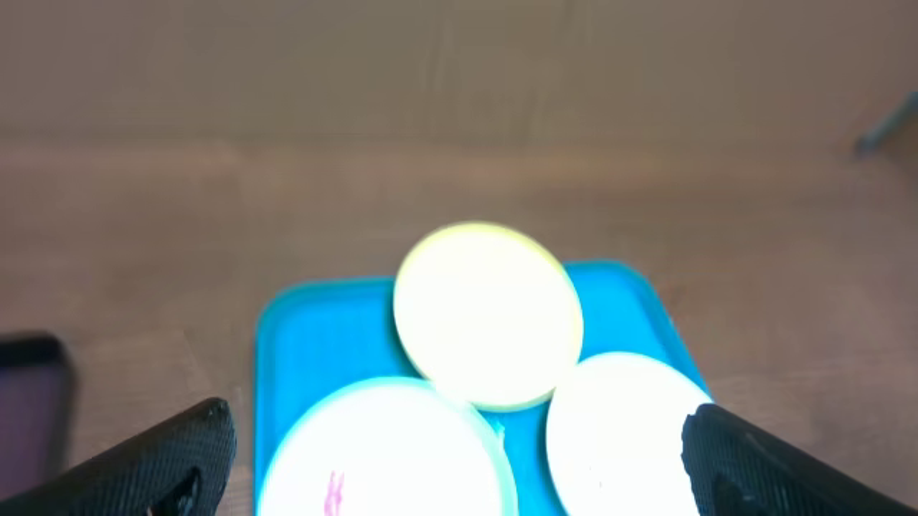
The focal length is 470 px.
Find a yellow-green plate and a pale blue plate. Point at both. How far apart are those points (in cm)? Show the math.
Yellow-green plate: pixel (488, 311), depth: about 46.9 cm
Pale blue plate: pixel (387, 452), depth: about 37.3 cm
Gap in the image plane: about 13.4 cm
Depth gap = 46.9 - 37.3 = 9.6 cm
Distance = sqrt(gap in the image plane^2 + depth gap^2) = sqrt(13.4^2 + 9.6^2) = 16.5 cm
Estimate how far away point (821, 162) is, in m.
0.802
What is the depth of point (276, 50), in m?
0.486
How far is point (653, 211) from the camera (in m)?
0.629
